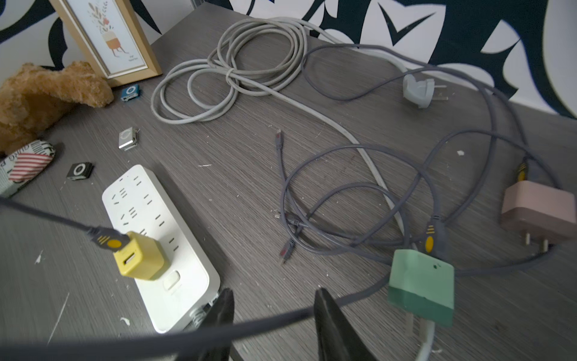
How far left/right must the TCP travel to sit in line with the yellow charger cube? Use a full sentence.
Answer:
Relative to the jaws, the side-to-side position of the yellow charger cube is 13.8 centimeters left.
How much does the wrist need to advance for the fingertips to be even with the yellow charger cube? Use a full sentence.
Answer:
Looking down the gripper's axis, the fingertips are behind the yellow charger cube by 8.4 centimeters.
